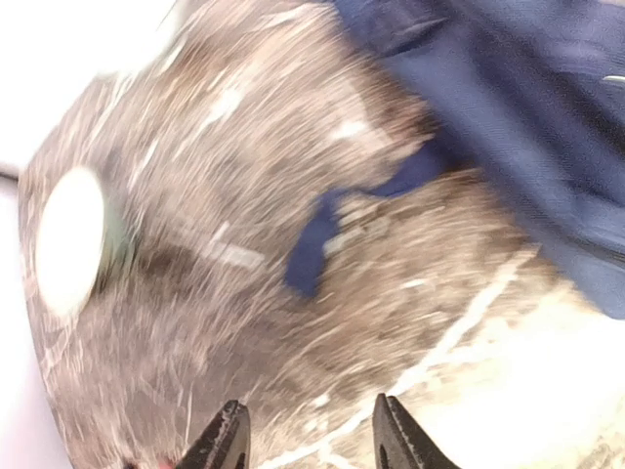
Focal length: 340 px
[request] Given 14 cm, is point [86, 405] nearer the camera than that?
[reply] No
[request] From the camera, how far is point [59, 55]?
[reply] ~35.2 cm
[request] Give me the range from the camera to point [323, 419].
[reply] ~19.5 cm
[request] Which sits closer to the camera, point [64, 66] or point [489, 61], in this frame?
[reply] Point [489, 61]
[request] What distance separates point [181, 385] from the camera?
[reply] ~23.8 cm
